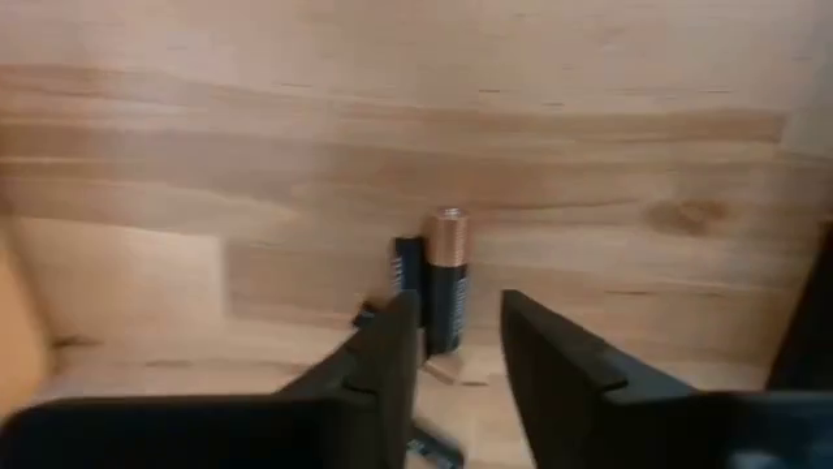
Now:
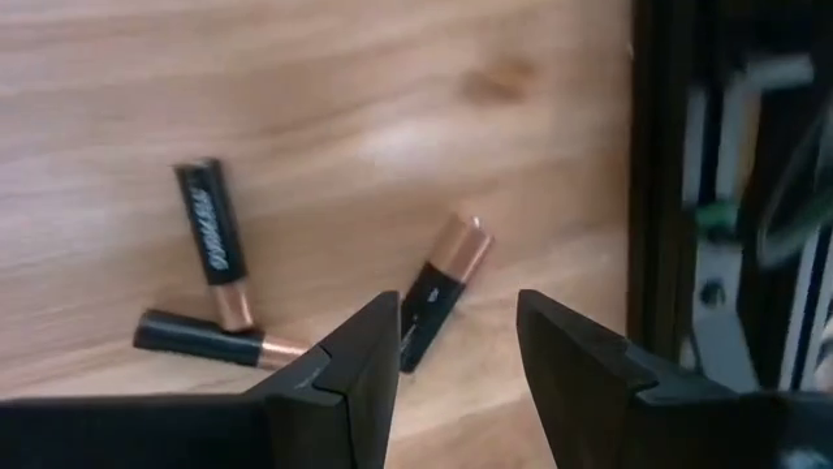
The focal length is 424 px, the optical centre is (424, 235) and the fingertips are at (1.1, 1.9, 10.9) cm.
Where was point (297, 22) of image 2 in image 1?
[539, 137]
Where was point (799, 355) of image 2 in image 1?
out of view
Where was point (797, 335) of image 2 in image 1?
out of view
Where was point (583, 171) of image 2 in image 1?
[742, 309]
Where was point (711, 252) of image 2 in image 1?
out of view
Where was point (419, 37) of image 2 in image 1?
[631, 166]
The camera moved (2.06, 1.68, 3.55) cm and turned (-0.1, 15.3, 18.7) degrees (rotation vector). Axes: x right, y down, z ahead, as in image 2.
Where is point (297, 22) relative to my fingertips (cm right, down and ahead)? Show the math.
Match in image 1: (539, 137)
Lens distortion: small
With the camera's turn undone = (539, 137) rotated by (0.1, -15.3, -18.7) degrees = (389, 126)
Shift in y = 126 - 22 = 104 px
Pixels from centre = 126 - 235 = -109 px
Depth = (focal length × move down - pixels from centre × move ahead) / shift = (424 × 1.68 - (-109) × 3.55) / 104 = (712.32 - (-386.95)) / 104 = 1099.27 / 104 = 10.6 cm
Right of the camera = (x - centre x) × depth / focal length = (297 - 424) × 10.6 / 424 = -3.2 cm
Down from the camera = (y - centre y) × depth / focal length = (22 - 235) × 10.6 / 424 = -5.3 cm
Offset = (right, down, depth) - fingertips = (-3.2, -5.3, 10.6) - (1.1, 1.9, 10.9) = (-4.3, -7.2, -0.3) cm
Between the fingers? no
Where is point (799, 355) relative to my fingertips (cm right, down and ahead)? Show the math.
Match in image 1: out of view, so can't triangulate
Depth ≈ 16.1 cm
Right of the camera ≈ 14.4 cm
Down from the camera ≈ 4.6 cm
Offset = (right, down, depth) - fingertips = (14.4, 4.6, 16.1) - (1.1, 1.9, 10.9) = (13.3, 2.7, 5.2) cm
Between the fingers? no
